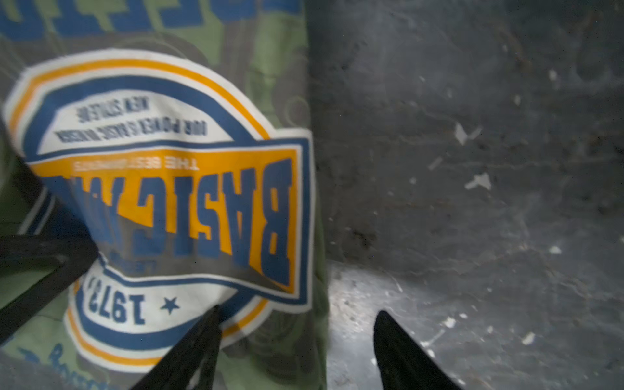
**Question:** I'd like the distance from the camera to the spot at (112, 45). Give it in mm. Just the number.
**Answer:** 82

**Question:** How far is the spot at (410, 74) from me, looking through this camera? Give it in mm. Just the number.
**Answer:** 110

**Question:** If I drew a straight line from the spot at (55, 312) to the spot at (556, 242), how long would it be? Give it in mm. Just the number.
**Answer:** 248

**Question:** how far is the spot at (454, 280) from the spot at (333, 158) in real life
Give it in mm. Just the number.
**Answer:** 88

**Question:** What's the depth to the spot at (55, 312)? Give it in mm. Just the number.
**Answer:** 108

**Question:** how far away is the spot at (556, 242) from the camera in this shot
Give it in mm. Just the number.
**Answer:** 106

**Question:** How far off is the spot at (454, 280) from whoever took this picture? Give it in mm. Just the number.
**Answer:** 116

